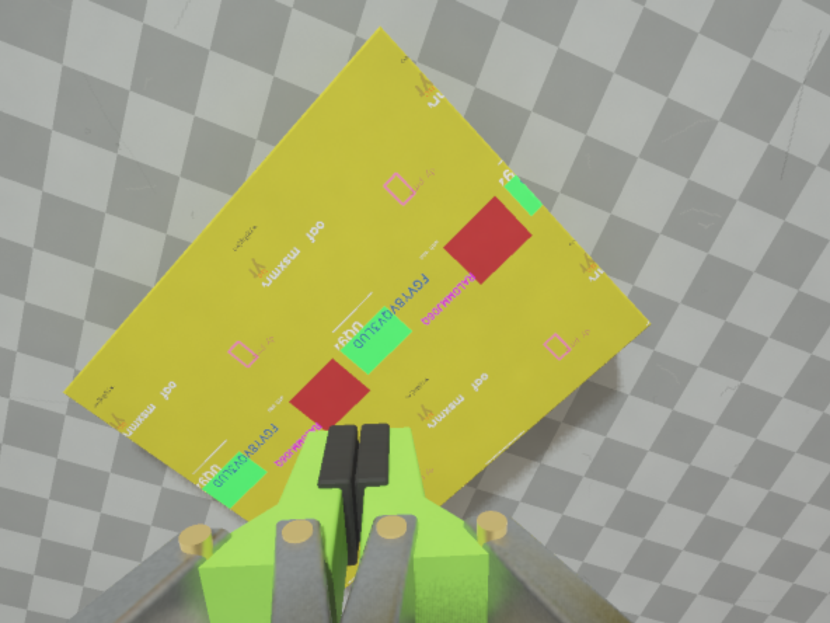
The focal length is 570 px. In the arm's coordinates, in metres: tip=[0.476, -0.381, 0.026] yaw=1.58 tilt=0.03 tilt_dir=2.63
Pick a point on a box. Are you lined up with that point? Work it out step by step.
Box: at (361, 302)
Where the gripper would land: (372, 326)
Gap right in the picture ≈ -0.003 m
Gap up in the picture ≈ 0.009 m
Picture right, in the arm's axes = (cos(yaw), sin(yaw)) = (cos(1.58), sin(1.58)) = (-0.009, 1.000)
Picture up, in the arm's axes = (-sin(yaw), cos(yaw)) = (-1.000, -0.009)
Move = gap right × picture right + gap up × picture up = -0.003 × (-0.009, 1.000) + 0.009 × (-1.000, -0.009) = (-0.009, -0.003) m
New position = tip + move = (0.476, -0.381) + (-0.009, -0.003) = (0.467, -0.384) m
Distance to move = √((-0.009)² + (-0.003)²) = 0.009 m
Lined up (within 0.02 m)? 0.009 < 0.02, so yes
